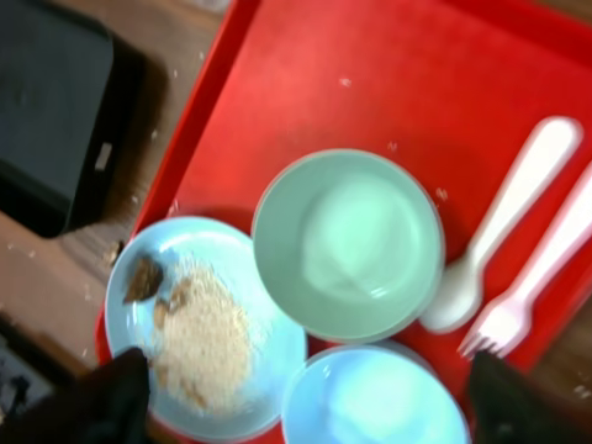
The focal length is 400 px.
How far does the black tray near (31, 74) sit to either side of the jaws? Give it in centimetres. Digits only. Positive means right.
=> -26.3
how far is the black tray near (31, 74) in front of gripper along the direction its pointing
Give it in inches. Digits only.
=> 12.7
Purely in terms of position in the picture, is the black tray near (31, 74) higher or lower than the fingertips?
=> higher
